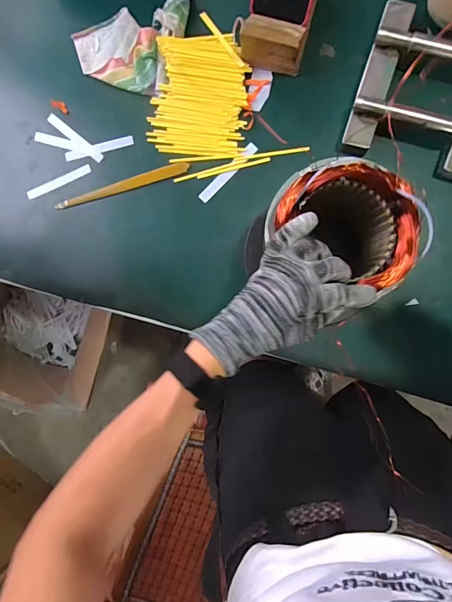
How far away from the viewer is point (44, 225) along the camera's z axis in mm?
561

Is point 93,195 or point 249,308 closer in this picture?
point 249,308

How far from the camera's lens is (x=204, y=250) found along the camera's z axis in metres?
0.549

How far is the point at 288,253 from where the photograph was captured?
1.099 feet

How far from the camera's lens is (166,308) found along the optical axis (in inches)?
22.17

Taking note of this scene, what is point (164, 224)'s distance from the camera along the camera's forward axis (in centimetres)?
54.7

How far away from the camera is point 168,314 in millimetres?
563

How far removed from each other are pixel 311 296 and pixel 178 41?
0.448m

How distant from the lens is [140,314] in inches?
22.54

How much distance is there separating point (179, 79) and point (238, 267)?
0.948ft

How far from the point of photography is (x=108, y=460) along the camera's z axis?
11.44 inches

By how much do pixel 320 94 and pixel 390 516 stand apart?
0.526 metres

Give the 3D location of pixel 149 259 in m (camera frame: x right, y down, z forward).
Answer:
(-0.116, -0.063, 0.555)

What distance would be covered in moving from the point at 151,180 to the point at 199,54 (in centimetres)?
19.0

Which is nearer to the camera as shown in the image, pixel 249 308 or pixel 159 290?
pixel 249 308

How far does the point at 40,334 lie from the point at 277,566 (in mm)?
1034

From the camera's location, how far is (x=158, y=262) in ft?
1.818

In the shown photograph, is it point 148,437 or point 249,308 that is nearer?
point 148,437

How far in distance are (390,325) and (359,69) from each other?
0.361 metres

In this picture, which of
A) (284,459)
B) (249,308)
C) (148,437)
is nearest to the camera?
(148,437)

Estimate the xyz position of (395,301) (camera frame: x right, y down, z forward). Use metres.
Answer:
(0.248, 0.001, 0.534)

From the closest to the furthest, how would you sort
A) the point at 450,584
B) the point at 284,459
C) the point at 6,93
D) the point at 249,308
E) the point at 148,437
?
the point at 450,584
the point at 148,437
the point at 249,308
the point at 284,459
the point at 6,93

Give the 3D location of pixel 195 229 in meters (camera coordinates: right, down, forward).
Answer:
(-0.045, -0.108, 0.547)
